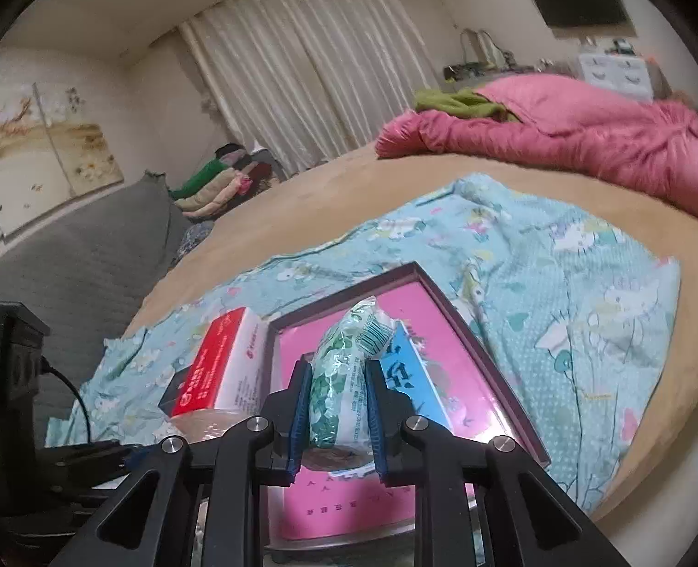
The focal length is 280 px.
**Say the depth of the spot at 160,91. A rough figure will do. Don't use digits.**
One hundred ninety-five centimetres.

**Is there a green-and-white tissue pack in this image? Yes or no?**
Yes.

**how far is it the light-blue cartoon-print cloth at 553,265 to the spot at 388,151
A rough figure will do. Don't use digits. It may not be in the frame, in which case answer "n/a".**
Ninety-five centimetres.

**How far do you reckon the spot at 120,423 is from the spot at 397,92? A rough figure will do. Don't use digits.**
Three hundred thirty centimetres.

